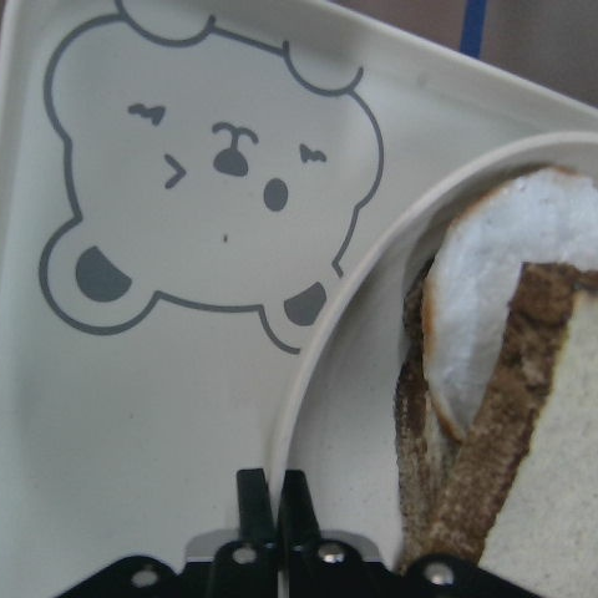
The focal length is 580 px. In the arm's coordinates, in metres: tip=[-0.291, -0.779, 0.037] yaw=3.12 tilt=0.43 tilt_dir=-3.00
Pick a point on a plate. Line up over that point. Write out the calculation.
Plate: at (335, 435)
Where the gripper would land: (216, 468)
Offset right in the picture ≈ 0.038 m
Offset up in the picture ≈ 0.010 m
Picture right, in the arm's axes = (cos(yaw), sin(yaw)) = (cos(3.12), sin(3.12)) = (-1.000, 0.022)
Picture up, in the arm's axes = (-sin(yaw), cos(yaw)) = (-0.022, -1.000)
Move = offset right × picture right + offset up × picture up = 0.038 × (-1.000, 0.022) + 0.010 × (-0.022, -1.000) = (-0.038, -0.009) m
New position = tip + move = (-0.291, -0.779) + (-0.038, -0.009) = (-0.329, -0.788) m
Distance to move = √((-0.038)² + (-0.009)²) = 0.039 m
Lined up before the move (within 0.02 m)? 0.039 ≥ 0.02, so no
